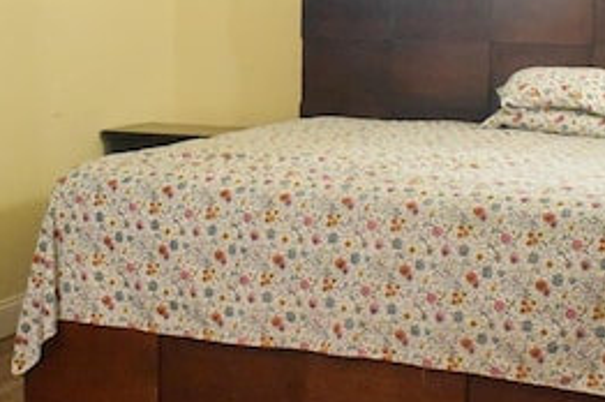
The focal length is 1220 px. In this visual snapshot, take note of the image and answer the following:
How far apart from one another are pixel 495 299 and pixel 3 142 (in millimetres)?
2211

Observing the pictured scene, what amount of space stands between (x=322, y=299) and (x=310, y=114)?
2.18 metres

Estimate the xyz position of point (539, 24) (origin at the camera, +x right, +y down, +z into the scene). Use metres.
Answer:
(0.93, -0.70, 4.80)

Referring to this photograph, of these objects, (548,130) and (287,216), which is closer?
(287,216)

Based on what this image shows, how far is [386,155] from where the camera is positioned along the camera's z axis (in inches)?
139

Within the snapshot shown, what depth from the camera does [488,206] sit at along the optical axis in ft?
9.48

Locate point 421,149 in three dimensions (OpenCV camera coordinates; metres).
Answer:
(0.36, -0.16, 3.75)

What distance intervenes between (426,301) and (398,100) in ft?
7.08

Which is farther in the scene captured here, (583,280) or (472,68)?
(472,68)

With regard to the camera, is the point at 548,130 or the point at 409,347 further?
the point at 548,130

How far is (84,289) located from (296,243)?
0.62 m

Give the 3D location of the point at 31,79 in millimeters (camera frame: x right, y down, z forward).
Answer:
(-1013, -453, 4548)

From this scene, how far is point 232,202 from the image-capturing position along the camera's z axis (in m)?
3.10

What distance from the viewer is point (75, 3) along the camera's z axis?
4791 mm

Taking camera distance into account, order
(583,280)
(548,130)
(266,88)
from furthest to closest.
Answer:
1. (266,88)
2. (548,130)
3. (583,280)

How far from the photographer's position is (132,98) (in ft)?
17.3

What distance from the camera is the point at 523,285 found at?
2848 mm

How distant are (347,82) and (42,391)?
7.16 feet

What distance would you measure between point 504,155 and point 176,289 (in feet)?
3.54

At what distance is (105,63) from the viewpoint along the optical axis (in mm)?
5056

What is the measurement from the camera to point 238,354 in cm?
317

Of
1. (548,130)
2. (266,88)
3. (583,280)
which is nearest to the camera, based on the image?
(583,280)

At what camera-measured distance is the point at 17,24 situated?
4433 millimetres
